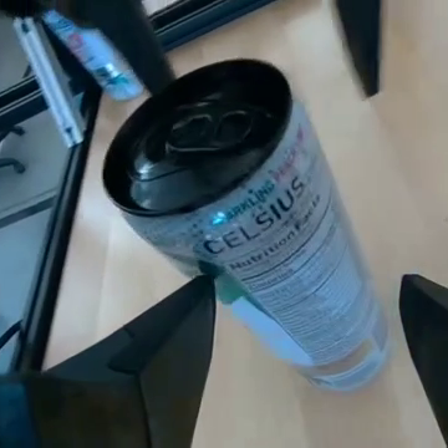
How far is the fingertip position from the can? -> 2.6 centimetres
